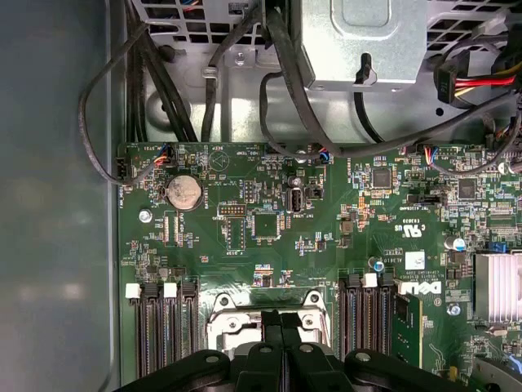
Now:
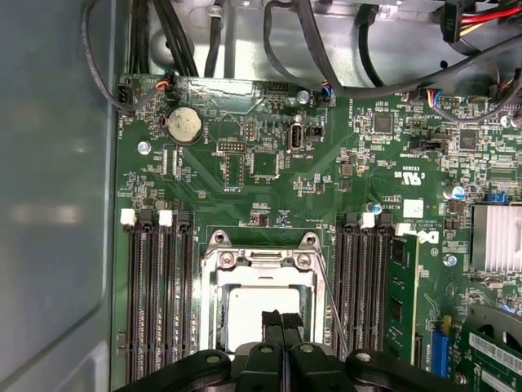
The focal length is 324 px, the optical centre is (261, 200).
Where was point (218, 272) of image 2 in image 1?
[225, 336]
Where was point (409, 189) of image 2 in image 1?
[410, 241]
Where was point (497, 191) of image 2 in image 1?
[498, 238]
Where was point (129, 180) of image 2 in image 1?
[131, 248]
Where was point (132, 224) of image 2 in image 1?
[137, 296]
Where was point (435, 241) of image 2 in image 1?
[438, 291]
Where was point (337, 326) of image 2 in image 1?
hidden
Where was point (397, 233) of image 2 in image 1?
[400, 291]
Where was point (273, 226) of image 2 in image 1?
[277, 286]
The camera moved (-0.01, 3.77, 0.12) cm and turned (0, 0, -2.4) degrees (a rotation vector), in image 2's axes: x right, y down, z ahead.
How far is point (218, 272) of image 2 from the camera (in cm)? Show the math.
Match in image 1: (225, 336)
Lens distortion: small
Without the rotation = (225, 336) rotated by (0, 0, 2.4) degrees = (219, 334)
Shift in y = 334 - 272 = 62 px
Pixels from centre = 334 - 200 = 134 px
Depth = (focal length * move down - pixels from centre * move ahead) / shift = (324 * 3.77 - 134 * 0.12) / 62 = (1221.48 - 16.08) / 62 = 1205.4 / 62 = 19.4 cm
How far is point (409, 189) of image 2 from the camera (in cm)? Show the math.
Match in image 1: (410, 241)
Lens distortion: small
Without the rotation = (410, 241) rotated by (0, 0, 2.4) degrees = (408, 247)
Shift in y = 247 - 189 = 58 px
Pixels from centre = 247 - 200 = 47 px
Depth = (focal length * move down - pixels from centre * move ahead) / shift = (324 * 3.77 - 47 * 0.12) / 58 = (1221.48 - 5.64) / 58 = 1215.84 / 58 = 21.0 cm
